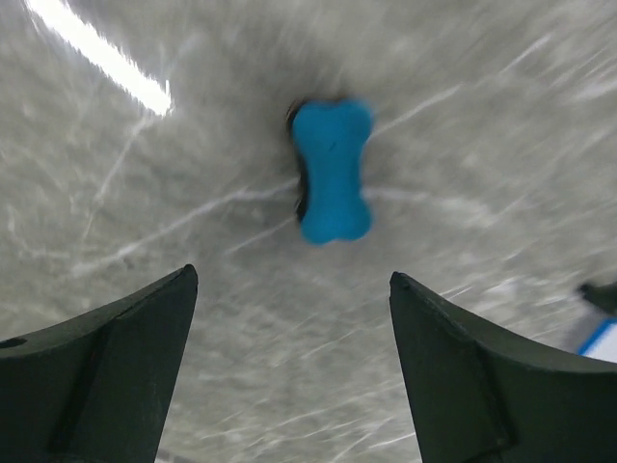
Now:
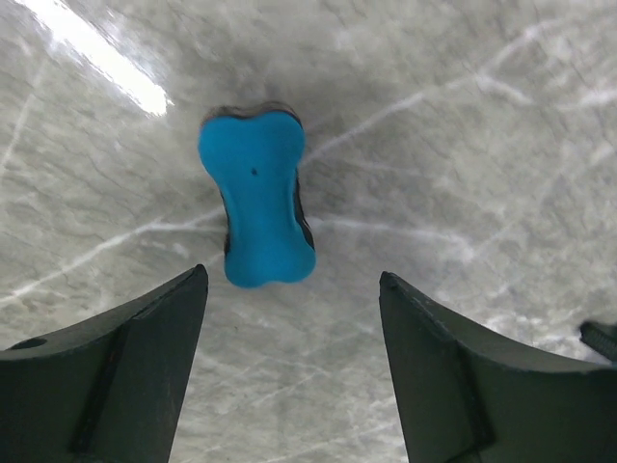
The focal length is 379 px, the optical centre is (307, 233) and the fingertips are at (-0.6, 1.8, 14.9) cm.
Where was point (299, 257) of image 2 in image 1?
[358, 219]
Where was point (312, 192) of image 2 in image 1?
[368, 167]
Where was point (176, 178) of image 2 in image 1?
[262, 155]
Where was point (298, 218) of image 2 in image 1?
[359, 187]
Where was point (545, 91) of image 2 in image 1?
[554, 85]
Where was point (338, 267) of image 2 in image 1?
[382, 232]
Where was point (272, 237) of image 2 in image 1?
[340, 201]
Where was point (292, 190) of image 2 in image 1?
[358, 163]
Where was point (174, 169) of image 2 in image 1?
[261, 147]
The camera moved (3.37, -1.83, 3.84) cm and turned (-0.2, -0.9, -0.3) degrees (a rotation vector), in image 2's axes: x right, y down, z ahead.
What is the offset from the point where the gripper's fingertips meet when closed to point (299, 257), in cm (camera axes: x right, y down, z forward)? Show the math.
In image 1: (358, 219)
Lens distortion: small
Corrected for the turn = (358, 219) rotated by (0.2, 0.9, 0.3) degrees = (364, 218)
Parallax in x = 364 - 299 = 65 px
Pixels from centre = 364 - 307 = 57 px
Depth = (focal length * move right - pixels from centre * move ahead) / parallax = (379 * 3.37 - 57 * 3.84) / 65 = (1277.23 - 218.88) / 65 = 1058.35 / 65 = 16.3 cm
Right of the camera = (x - centre x) * depth / focal length = (299 - 307) * 16.3 / 379 = -0.3 cm
Down from the camera = (y - centre y) * depth / focal length = (257 - 233) * 16.3 / 379 = 1.0 cm
Offset = (right, down, depth) - fingertips = (-0.3, 1.0, 16.3) - (-0.6, 1.8, 14.9) = (0.3, -0.8, 1.4) cm
Between the fingers? maybe
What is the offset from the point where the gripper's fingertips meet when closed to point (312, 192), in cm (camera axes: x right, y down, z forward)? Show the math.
In image 1: (368, 167)
Lens distortion: small
Corrected for the turn = (368, 167) rotated by (0.2, 0.9, 0.3) degrees = (375, 166)
Parallax in x = 375 - 312 = 63 px
Pixels from centre = 375 - 307 = 68 px
Depth = (focal length * move right - pixels from centre * move ahead) / parallax = (379 * 3.37 - 68 * 3.84) / 63 = (1277.23 - 261.12) / 63 = 1016.11 / 63 = 16.1 cm
Right of the camera = (x - centre x) * depth / focal length = (312 - 307) * 16.1 / 379 = 0.2 cm
Down from the camera = (y - centre y) * depth / focal length = (192 - 233) * 16.1 / 379 = -1.7 cm
Offset = (right, down, depth) - fingertips = (0.2, -1.7, 16.1) - (-0.6, 1.8, 14.9) = (0.8, -3.5, 1.2) cm
Between the fingers? no
